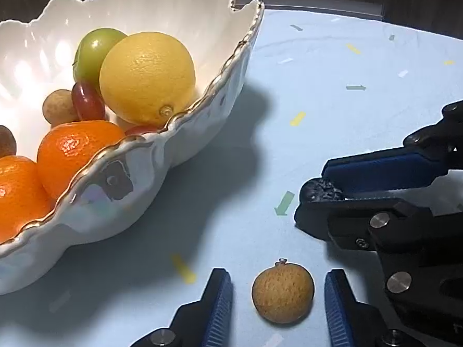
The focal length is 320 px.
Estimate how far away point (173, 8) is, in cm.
21.1
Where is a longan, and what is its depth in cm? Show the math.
Position in the image: (283, 294)
Edge pixels: (257, 313), (311, 275)
Size in the image = sqrt((311 - 257)^2 + (313 - 275)^2) = 66 px
Physical size ≈ 2.4 cm
Distance = focal length * physical size / size in the image = 320 * 2.4 / 66 = 11.6 cm
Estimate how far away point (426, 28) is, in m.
0.514
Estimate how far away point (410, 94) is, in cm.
21.3
